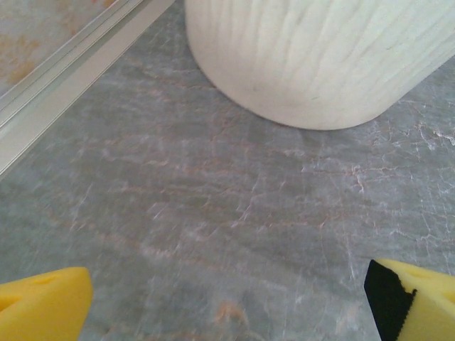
What move do the gripper fingers need, in their own frame, to reach the metal rail located at [64, 85] (m)? 0.135 meters to the left, 0.036 meters up and 0.164 meters forward to get there.
